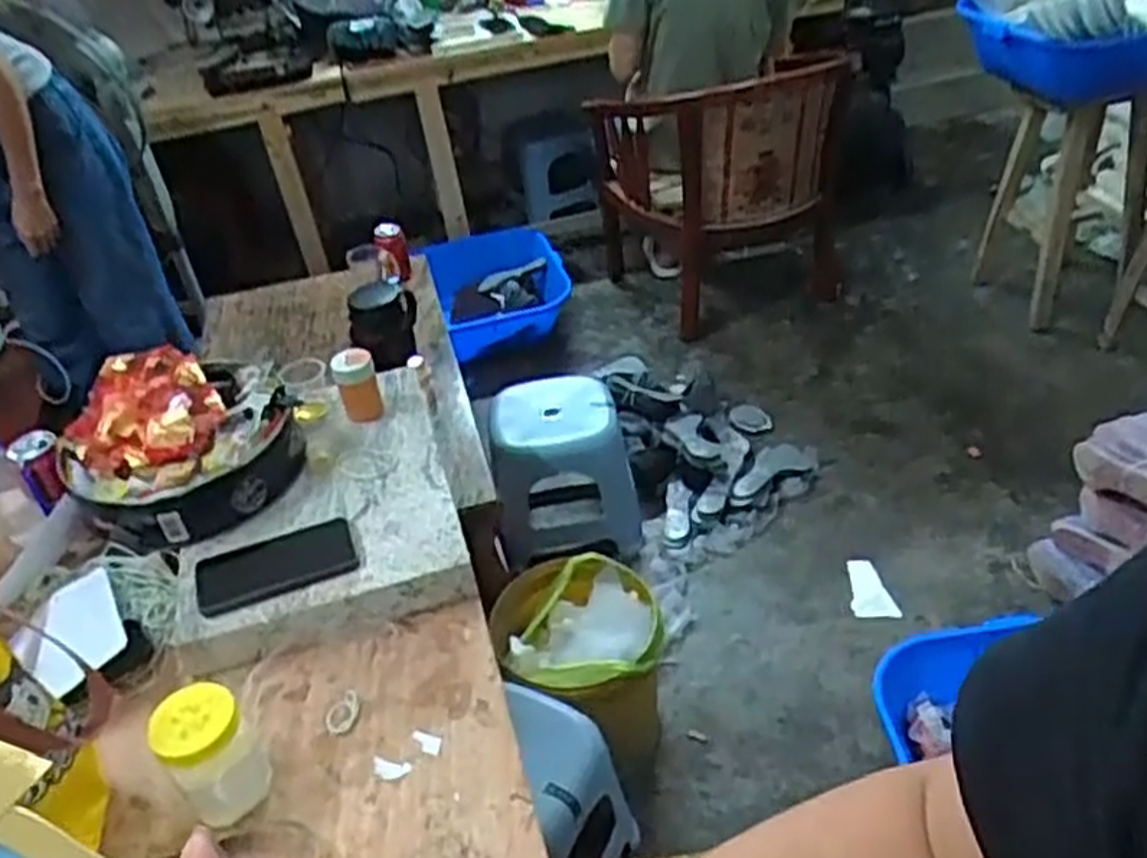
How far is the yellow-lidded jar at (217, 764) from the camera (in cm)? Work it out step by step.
Edges: (171, 693), (254, 809)
Physical span ≈ 12.2 cm
Apparent span = √((254 - 171)² + (809 - 693)²) = 143 px
Focal length ≈ 950 px
Distance = focal length · physical span / apparent span = 950 · 12.2 / 143 = 81.0 cm
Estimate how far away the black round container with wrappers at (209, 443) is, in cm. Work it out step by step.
Edges: (57, 448), (305, 448)
Physical span ≈ 28.8 cm
Apparent span = 305 - 57 = 248 px
Distance = focal length · physical span / apparent span = 950 · 28.8 / 248 = 110.3 cm
